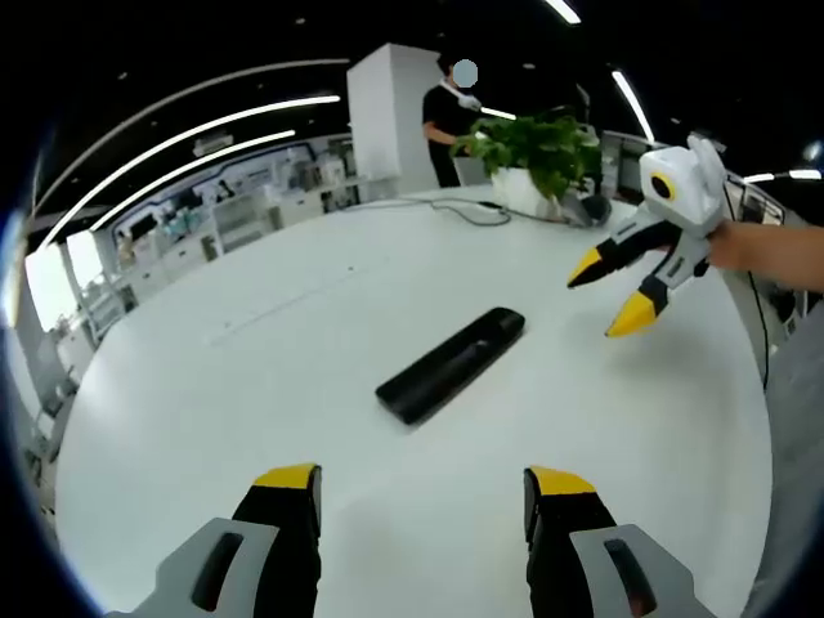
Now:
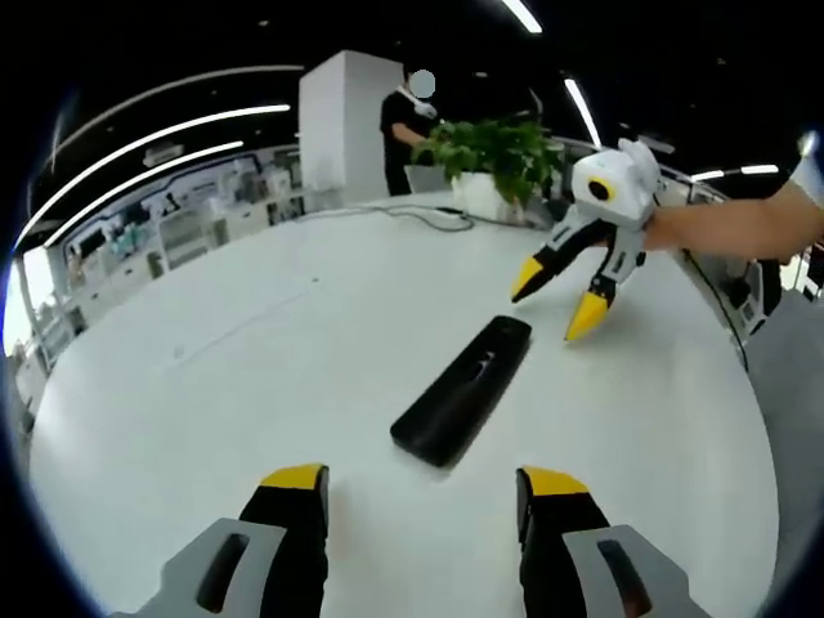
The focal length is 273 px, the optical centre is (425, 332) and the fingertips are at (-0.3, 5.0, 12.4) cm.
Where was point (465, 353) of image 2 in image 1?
[460, 335]
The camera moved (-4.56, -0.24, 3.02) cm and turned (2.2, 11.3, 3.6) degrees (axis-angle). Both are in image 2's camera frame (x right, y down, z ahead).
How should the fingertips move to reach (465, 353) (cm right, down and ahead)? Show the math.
Same point in image 1: (460, 335)
Lens distortion: small
Without the rotation = (460, 335) rotated by (-2.2, -11.3, -3.6) degrees = (406, 345)
Parallax in x = 406 - 465 = -59 px
Pixels from centre = 406 - 425 = -19 px
Depth = (focal length * move right - pixels from centre * move ahead) / parallax = (273 * (-4.56) - (-19) * 3.02) / (-59) = (-1244.88 - (-57.38)) / (-59) = -1187.5 / (-59) = 20.1 cm
Right of the camera = (x - centre x) * depth / focal length = (465 - 425) * 20.1 / 273 = 2.9 cm
Down from the camera = (y - centre y) * depth / focal length = (353 - 332) * 20.1 / 273 = 1.5 cm
Offset = (right, down, depth) - fingertips = (2.9, 1.5, 20.1) - (-0.3, 5.0, 12.4) = (3.2, -3.5, 7.7) cm
Between the fingers? no
